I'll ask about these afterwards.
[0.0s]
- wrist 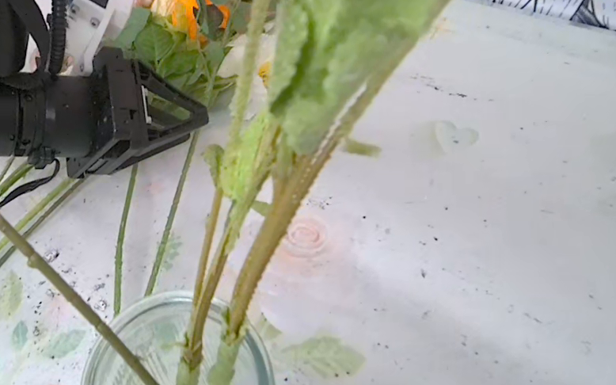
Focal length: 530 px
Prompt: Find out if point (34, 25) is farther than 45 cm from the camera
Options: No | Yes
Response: No

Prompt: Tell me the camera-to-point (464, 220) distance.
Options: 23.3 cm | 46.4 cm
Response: 46.4 cm

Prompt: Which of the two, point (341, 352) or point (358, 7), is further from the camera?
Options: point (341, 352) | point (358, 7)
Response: point (341, 352)

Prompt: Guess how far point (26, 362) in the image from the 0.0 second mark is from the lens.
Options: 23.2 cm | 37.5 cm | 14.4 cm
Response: 37.5 cm

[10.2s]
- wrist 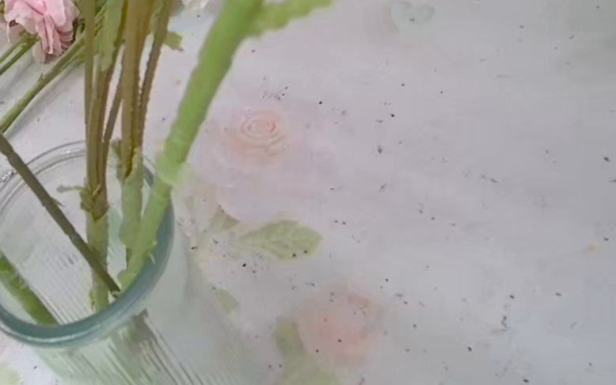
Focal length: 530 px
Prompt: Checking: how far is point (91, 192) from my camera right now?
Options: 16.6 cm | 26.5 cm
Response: 16.6 cm

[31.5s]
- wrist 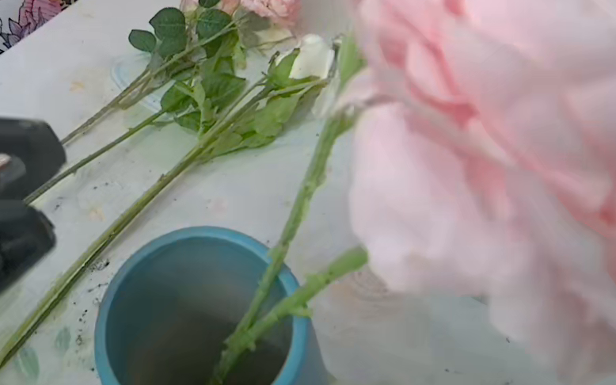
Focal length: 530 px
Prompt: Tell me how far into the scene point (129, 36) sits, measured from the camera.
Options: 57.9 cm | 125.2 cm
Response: 57.9 cm

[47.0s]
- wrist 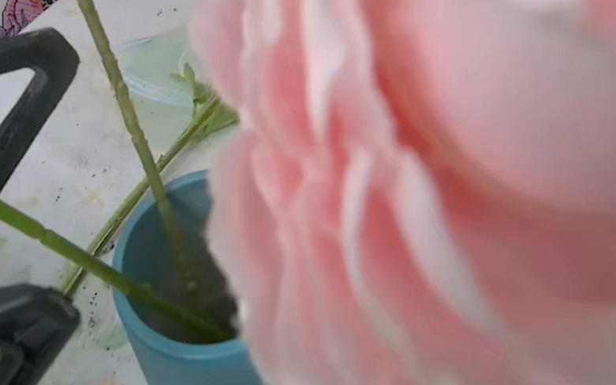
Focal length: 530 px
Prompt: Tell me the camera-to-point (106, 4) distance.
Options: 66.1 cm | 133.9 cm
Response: 66.1 cm

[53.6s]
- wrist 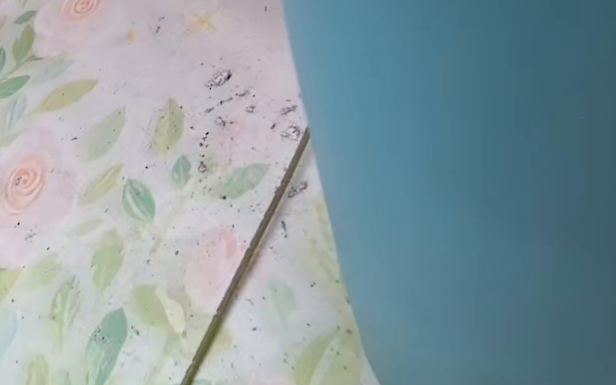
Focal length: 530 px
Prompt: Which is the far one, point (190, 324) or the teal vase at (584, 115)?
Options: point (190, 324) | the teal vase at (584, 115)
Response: point (190, 324)

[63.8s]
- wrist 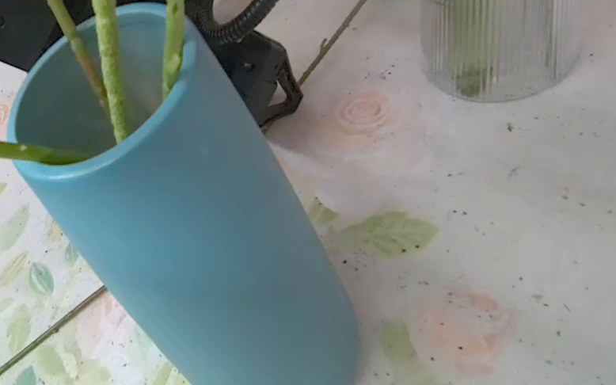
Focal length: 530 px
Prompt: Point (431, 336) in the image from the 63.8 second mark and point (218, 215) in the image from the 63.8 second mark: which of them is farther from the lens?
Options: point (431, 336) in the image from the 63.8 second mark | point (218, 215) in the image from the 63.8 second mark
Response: point (431, 336) in the image from the 63.8 second mark

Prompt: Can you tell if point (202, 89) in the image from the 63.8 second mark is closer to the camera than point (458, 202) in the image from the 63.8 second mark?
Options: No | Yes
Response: Yes

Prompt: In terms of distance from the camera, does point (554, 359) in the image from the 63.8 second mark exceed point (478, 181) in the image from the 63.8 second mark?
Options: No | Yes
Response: No

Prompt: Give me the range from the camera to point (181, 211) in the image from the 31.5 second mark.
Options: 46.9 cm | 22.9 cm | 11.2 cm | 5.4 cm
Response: 46.9 cm

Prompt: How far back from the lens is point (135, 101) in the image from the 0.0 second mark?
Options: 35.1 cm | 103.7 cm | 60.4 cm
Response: 35.1 cm

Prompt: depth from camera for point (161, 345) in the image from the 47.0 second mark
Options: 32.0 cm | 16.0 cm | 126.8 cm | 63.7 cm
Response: 16.0 cm

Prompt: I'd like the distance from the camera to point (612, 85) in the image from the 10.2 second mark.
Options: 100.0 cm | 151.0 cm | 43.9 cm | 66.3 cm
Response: 43.9 cm

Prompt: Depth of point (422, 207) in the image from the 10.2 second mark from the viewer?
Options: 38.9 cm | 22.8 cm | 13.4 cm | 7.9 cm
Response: 38.9 cm

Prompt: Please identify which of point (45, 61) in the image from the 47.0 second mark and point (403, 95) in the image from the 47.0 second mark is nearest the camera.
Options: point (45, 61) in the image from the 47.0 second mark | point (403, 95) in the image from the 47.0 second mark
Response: point (403, 95) in the image from the 47.0 second mark

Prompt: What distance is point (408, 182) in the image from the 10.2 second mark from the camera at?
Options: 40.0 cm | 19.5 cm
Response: 40.0 cm

